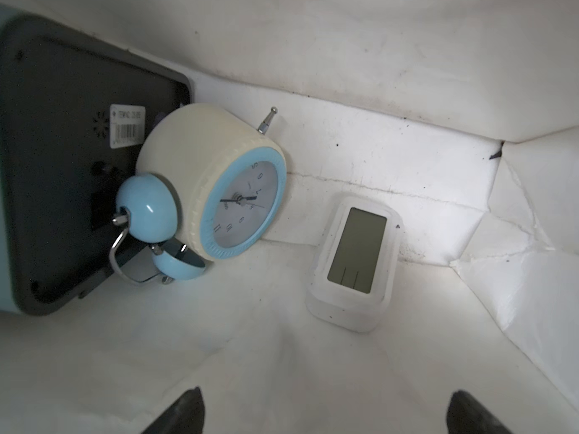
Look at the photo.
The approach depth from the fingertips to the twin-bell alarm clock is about 3.0 inches.
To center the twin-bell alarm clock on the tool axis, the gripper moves 2.6 inches left and 1.6 inches up.
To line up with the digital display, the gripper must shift right.
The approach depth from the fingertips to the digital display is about 3.8 inches.
